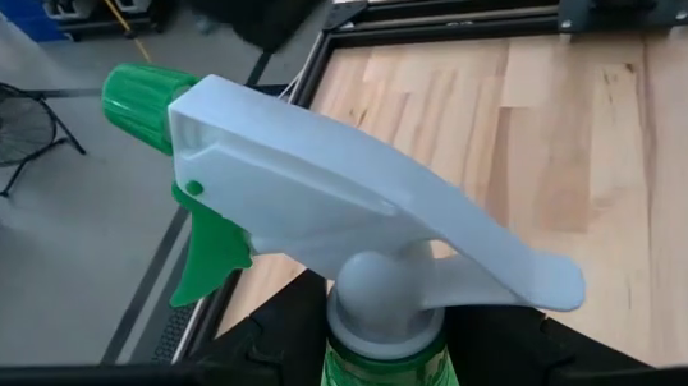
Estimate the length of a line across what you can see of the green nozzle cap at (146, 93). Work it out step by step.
True size ≈ 1.3 cm
Edge pixels: (132, 134), (156, 66)
Size in the image = √((156 − 132)² + (134 − 66)²) = 72 px
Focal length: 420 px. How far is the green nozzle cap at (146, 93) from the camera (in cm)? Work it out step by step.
Distance from the camera = focal length × true size / size in the image = 420 × 1.3 / 72 = 7.6 cm
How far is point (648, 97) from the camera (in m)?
0.420
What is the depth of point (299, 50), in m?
2.100
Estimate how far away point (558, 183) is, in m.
0.404
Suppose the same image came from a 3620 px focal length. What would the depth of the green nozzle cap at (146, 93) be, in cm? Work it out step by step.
Distance from the camera = focal length × true size / size in the image = 3620 × 1.3 / 72 = 65.4 cm
